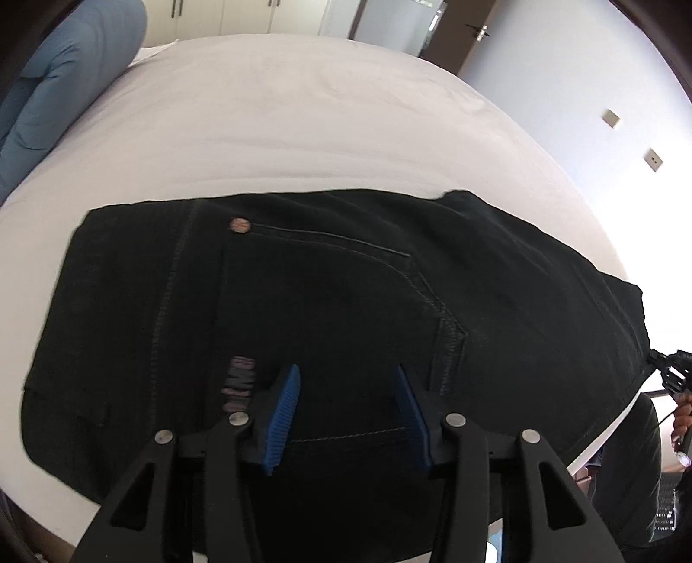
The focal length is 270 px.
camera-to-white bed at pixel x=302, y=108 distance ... 307 millimeters
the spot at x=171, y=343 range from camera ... 114 millimeters
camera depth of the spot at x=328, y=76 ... 406 millimeters
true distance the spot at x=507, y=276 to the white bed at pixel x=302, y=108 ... 342 millimeters
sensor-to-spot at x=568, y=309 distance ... 188 millimeters
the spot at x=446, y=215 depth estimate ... 195 millimeters
